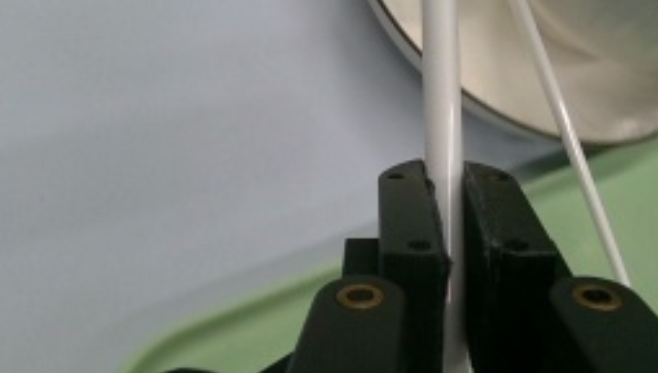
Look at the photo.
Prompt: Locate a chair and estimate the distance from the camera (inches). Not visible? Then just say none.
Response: none

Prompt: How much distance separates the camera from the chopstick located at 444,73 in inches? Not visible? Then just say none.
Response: approx. 4.6 in

